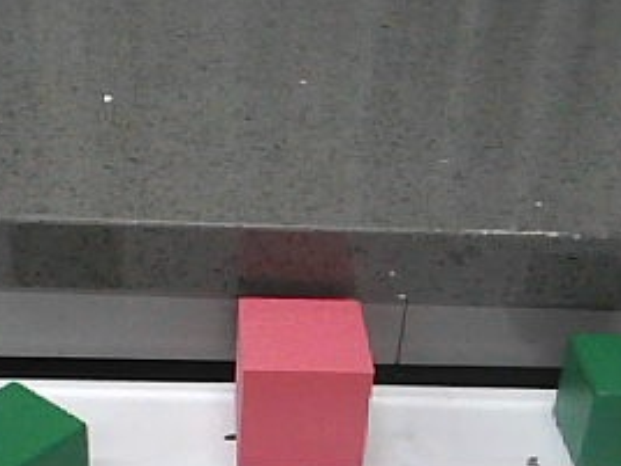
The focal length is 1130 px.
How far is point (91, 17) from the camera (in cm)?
79.0
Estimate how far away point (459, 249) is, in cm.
54.8
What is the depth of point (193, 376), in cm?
59.5
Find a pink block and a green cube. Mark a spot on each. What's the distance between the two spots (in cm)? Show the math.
Pink block: pixel (304, 365), depth: about 50.2 cm
Green cube: pixel (10, 457), depth: about 46.0 cm
Offset in the image plane: about 12.7 cm
Depth offset = 50.2 - 46.0 = 4.2 cm
Total distance = sqrt(offset in the image plane^2 + depth offset^2) = sqrt(12.7^2 + 4.2^2) = 13.4 cm
